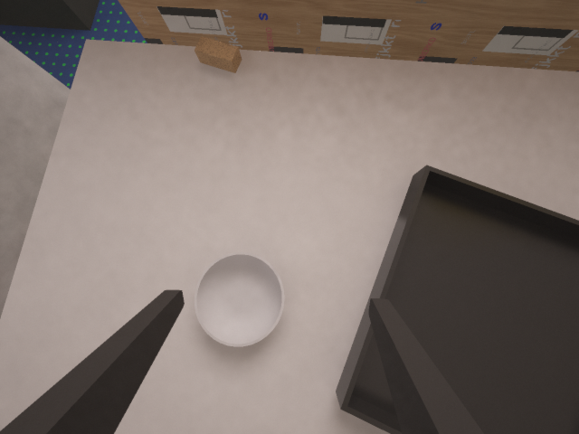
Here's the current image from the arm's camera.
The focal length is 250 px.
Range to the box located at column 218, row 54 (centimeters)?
36.8

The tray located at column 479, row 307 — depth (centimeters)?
31.0

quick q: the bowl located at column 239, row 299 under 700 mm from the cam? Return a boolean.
True

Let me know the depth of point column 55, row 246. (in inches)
13.8

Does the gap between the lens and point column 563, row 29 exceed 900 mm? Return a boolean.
False

